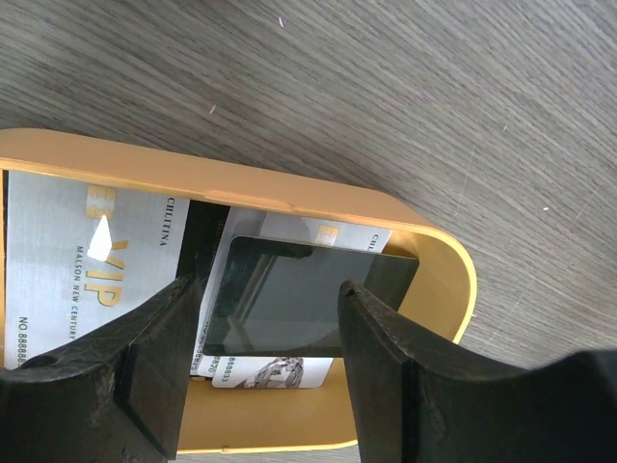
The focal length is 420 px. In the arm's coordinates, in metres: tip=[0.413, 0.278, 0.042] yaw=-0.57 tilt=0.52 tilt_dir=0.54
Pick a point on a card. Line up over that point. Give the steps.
Card: pixel (94, 235)
Spot straight below the gripper: (261, 274)
Offset right in the picture ≈ -0.055 m
Offset up in the picture ≈ 0.022 m
Picture right, in the arm's axes = (cos(yaw), sin(yaw)) = (cos(-0.57), sin(-0.57)) = (0.842, -0.540)
Picture up, in the arm's axes = (-sin(yaw), cos(yaw)) = (0.540, 0.842)
Move = offset right * picture right + offset up * picture up = -0.055 * (0.842, -0.540) + 0.022 * (0.540, 0.842) = (-0.034, 0.048) m
Target = tip + move = (0.413, 0.278) + (-0.034, 0.048) = (0.379, 0.326) m
Length of the move = sqrt((-0.034)^2 + 0.048^2) = 0.059 m
Lined up before the move (within 0.02 m)? 0.059 >= 0.02, so no
